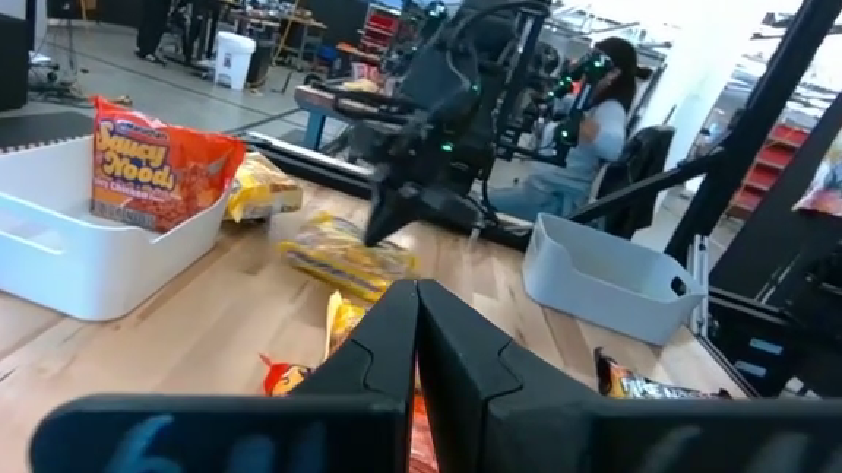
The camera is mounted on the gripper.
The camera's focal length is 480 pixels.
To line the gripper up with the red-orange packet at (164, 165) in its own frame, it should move 8.3 in left and 1.9 in down.
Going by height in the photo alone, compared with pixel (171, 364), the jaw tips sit higher.
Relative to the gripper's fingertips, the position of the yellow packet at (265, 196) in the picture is higher.
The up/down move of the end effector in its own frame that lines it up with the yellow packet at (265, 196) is 3.8 in down.
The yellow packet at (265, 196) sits 17.0 in from the gripper's fingertips.
